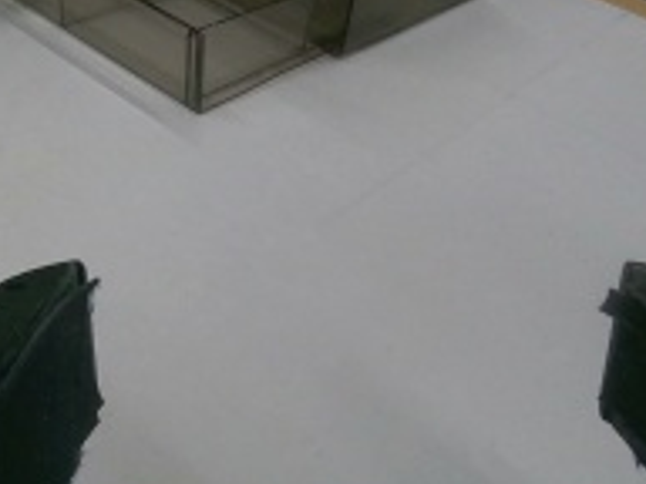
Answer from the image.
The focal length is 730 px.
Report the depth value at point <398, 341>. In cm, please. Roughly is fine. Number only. 19
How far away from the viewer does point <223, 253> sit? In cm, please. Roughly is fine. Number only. 20
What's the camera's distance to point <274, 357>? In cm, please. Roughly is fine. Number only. 18
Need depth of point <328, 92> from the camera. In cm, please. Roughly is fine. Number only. 28
